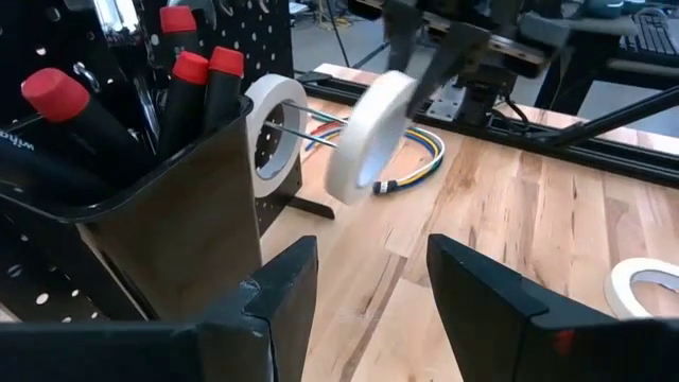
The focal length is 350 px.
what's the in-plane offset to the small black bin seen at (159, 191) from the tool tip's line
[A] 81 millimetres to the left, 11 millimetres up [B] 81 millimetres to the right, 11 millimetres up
A
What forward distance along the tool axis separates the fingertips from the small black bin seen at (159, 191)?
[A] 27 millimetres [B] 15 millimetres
A
